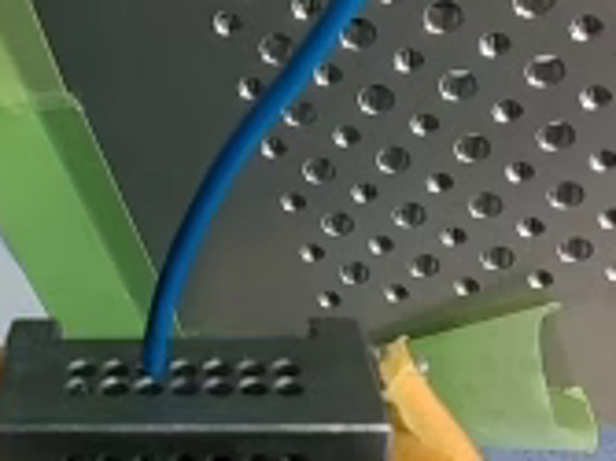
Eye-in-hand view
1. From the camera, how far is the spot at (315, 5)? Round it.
Around 27cm
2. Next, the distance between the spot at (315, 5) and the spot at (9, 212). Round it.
Around 12cm
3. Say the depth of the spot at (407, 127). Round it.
Around 29cm
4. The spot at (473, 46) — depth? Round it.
Around 27cm
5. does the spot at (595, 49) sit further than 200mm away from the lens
Yes
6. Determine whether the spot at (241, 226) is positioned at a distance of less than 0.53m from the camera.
Yes
